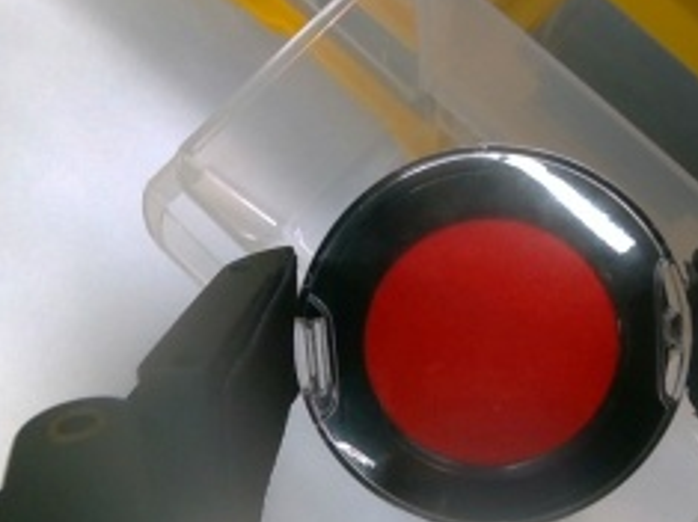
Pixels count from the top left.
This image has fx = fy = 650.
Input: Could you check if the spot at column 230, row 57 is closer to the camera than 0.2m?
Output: Nope
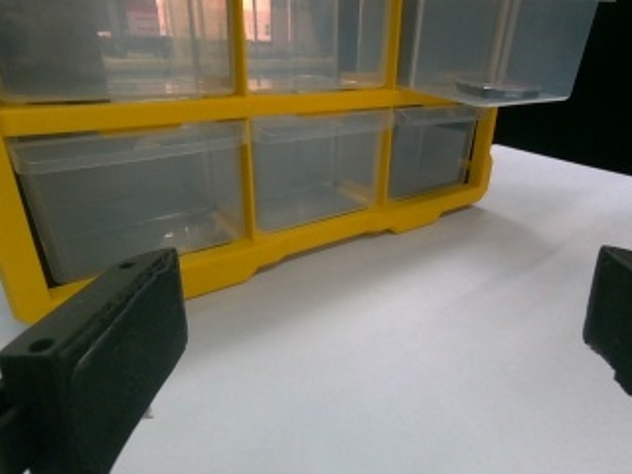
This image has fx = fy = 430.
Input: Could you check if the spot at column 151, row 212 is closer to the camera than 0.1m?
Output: Nope
